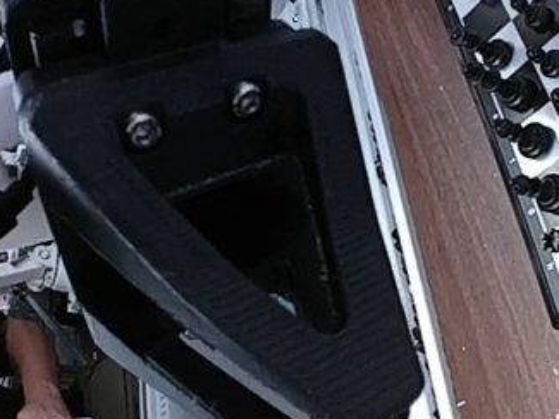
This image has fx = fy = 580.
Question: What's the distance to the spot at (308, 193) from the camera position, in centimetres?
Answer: 10.4cm

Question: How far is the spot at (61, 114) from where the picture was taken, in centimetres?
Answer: 9.2cm

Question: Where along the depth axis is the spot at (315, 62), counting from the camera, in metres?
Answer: 0.108m

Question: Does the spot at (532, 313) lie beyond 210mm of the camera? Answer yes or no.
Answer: Yes

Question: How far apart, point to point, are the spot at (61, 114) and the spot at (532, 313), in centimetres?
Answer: 26.8cm

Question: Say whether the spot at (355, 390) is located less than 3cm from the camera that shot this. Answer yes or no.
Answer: No

